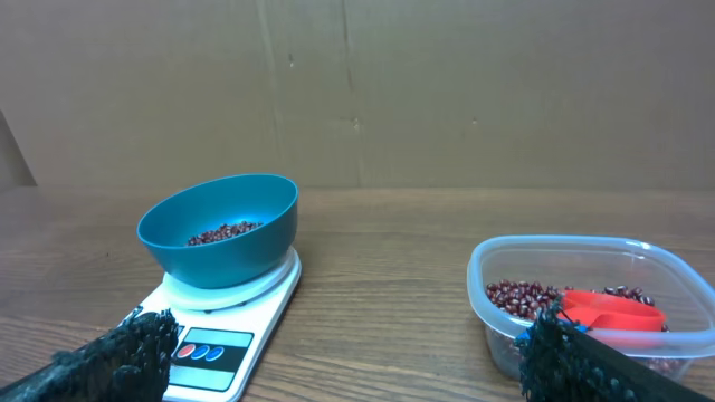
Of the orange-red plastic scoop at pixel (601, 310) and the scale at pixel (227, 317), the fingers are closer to the orange-red plastic scoop.
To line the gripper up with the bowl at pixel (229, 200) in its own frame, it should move 16.2 cm left and 12.2 cm down.
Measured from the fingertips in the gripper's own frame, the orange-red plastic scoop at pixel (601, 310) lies 16.9 cm right, 10.1 cm down and 12.2 cm forward.
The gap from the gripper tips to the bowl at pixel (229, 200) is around 40.1 cm.
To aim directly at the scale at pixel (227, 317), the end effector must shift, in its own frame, down.
